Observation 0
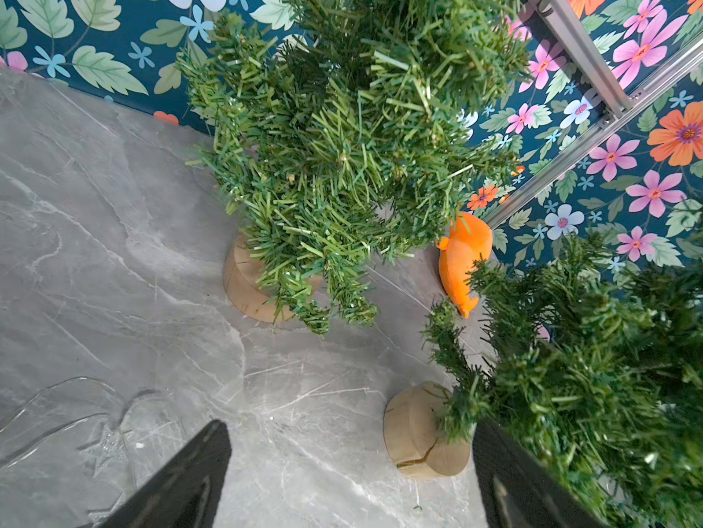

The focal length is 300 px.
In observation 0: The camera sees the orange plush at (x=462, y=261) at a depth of fifty-eight centimetres.
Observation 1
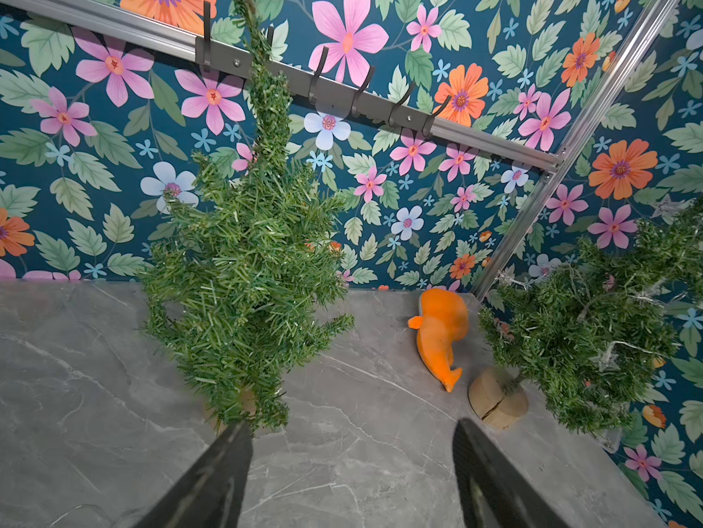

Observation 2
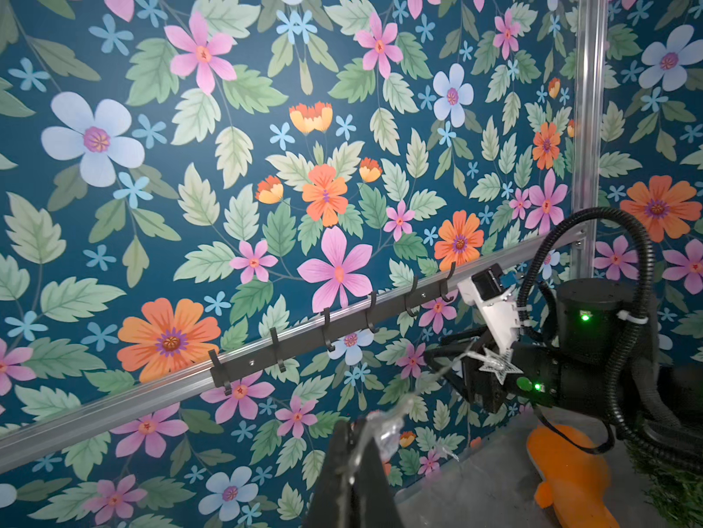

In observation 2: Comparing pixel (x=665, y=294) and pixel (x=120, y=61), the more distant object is pixel (x=665, y=294).
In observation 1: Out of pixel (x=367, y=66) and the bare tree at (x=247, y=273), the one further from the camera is pixel (x=367, y=66).
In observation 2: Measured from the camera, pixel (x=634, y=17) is fifty-three centimetres away.
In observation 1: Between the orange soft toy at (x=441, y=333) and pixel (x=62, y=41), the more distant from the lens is the orange soft toy at (x=441, y=333).
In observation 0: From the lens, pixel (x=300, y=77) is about twenty-two centimetres away.
